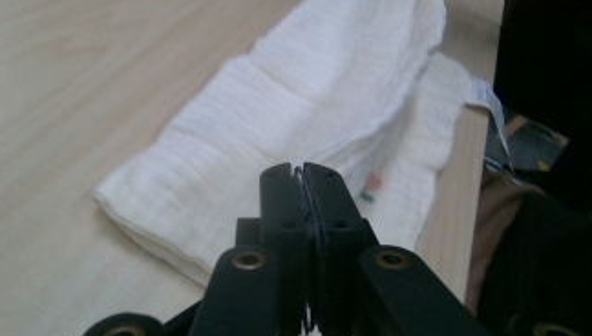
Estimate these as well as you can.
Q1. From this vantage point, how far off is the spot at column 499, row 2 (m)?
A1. 0.480 meters.

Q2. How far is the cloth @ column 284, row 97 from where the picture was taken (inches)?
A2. 9.3 inches.

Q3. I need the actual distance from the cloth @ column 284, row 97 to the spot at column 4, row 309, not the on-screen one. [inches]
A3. 6.7 inches.

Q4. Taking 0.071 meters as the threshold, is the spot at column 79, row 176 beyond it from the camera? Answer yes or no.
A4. Yes.

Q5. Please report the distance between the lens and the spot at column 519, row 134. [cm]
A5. 160.3 centimeters.

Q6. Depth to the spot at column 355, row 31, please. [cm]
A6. 31.7 centimeters.

